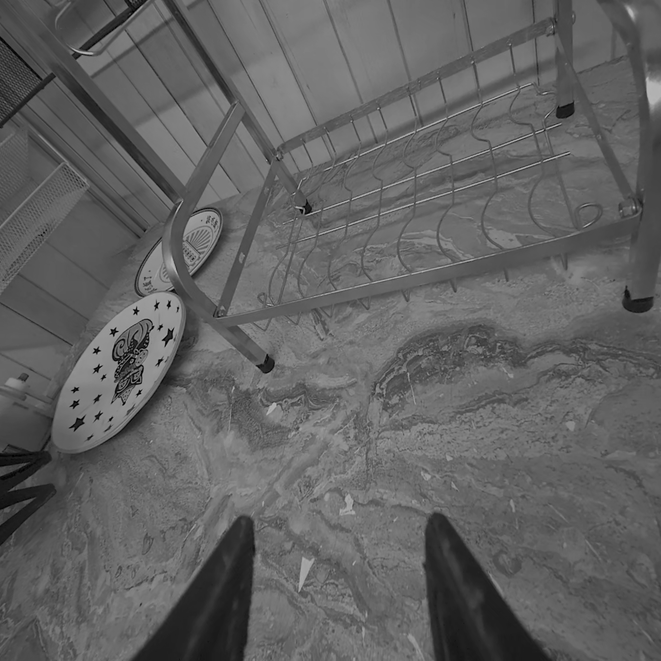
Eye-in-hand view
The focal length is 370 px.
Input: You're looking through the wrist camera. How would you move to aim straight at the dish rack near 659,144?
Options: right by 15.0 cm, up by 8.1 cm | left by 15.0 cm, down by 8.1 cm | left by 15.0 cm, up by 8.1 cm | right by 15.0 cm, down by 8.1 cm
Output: right by 15.0 cm, up by 8.1 cm
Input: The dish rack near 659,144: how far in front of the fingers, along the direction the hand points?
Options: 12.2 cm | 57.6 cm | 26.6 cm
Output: 12.2 cm
